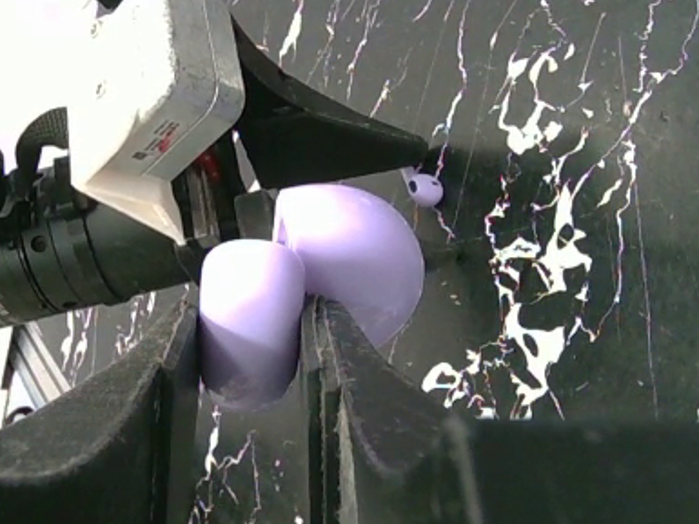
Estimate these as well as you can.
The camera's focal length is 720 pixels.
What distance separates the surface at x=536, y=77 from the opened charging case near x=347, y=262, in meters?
0.179 meters
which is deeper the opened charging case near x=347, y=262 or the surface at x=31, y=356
the surface at x=31, y=356
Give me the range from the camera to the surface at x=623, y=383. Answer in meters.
0.248 meters
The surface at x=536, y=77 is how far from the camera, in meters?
0.285 meters
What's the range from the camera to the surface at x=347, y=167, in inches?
12.1 inches
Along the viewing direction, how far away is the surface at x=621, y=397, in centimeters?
24.8 centimeters
